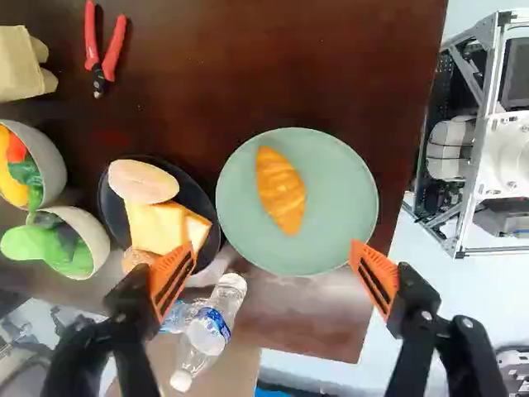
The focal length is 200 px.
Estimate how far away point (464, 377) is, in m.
0.080
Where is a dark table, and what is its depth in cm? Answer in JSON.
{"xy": [288, 50], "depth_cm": 24.8}
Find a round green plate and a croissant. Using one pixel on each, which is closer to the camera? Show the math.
Round green plate: at (343, 199), depth ≈ 30.3 cm
Croissant: at (280, 191), depth ≈ 27.2 cm
Depths: 27.2 < 30.3
Answer: croissant
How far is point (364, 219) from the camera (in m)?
0.301
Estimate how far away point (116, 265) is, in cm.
46.5
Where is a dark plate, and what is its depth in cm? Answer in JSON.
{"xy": [212, 245], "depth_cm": 38.2}
